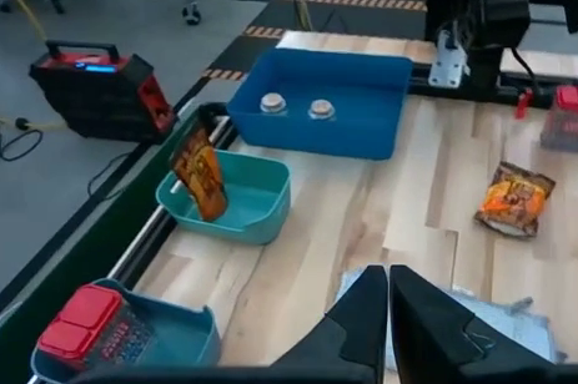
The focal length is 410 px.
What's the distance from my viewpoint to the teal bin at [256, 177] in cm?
54.7 centimetres

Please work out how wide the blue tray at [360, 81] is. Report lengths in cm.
26.4 centimetres

